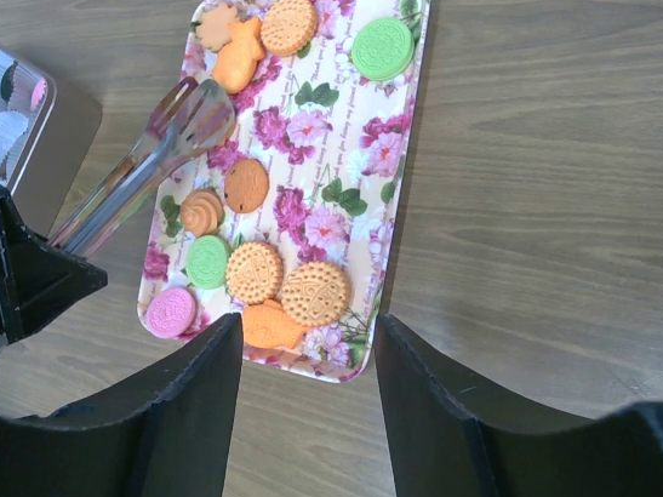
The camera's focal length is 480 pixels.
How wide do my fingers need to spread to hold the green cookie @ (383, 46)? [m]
0.04 m

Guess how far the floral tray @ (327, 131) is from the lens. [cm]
35 cm

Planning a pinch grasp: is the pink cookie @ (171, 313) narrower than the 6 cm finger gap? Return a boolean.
true

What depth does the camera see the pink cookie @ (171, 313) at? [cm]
39 cm

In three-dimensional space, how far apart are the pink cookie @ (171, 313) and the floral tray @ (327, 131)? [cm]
19 cm

